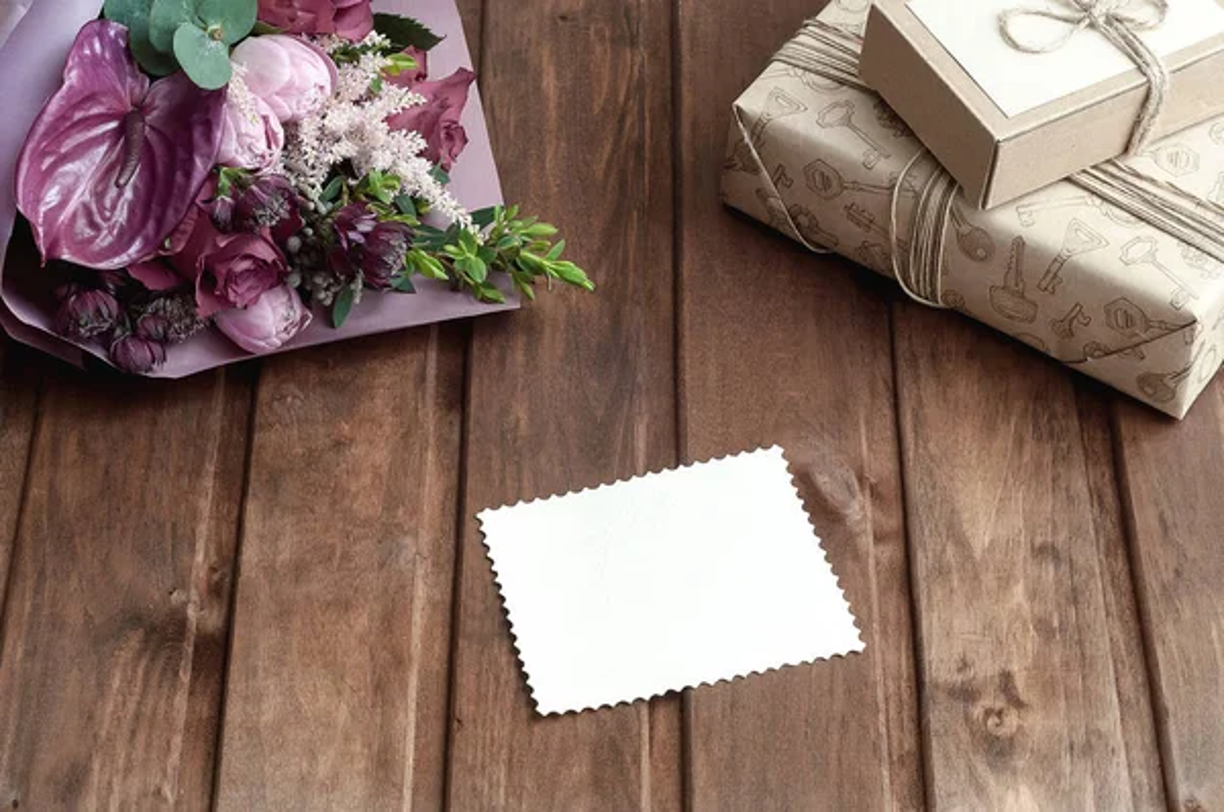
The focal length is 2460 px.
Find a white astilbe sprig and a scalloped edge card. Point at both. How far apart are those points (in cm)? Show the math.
White astilbe sprig: pixel (366, 137), depth ≈ 121.5 cm
Scalloped edge card: pixel (666, 582), depth ≈ 119.9 cm
Difference across the image ≈ 26.4 cm
Depth difference = 121.5 − 119.9 = 1.6 cm
Total distance = √(difference across the image² + depth difference²) = √(26.4² + 1.6²) = 26.4 cm
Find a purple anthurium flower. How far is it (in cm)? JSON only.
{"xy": [115, 156], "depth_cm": 116.4}
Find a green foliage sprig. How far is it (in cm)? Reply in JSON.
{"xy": [496, 254], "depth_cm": 124.8}
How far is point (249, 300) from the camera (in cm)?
119.8
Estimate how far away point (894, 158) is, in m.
1.238
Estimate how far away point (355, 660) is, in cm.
117.5
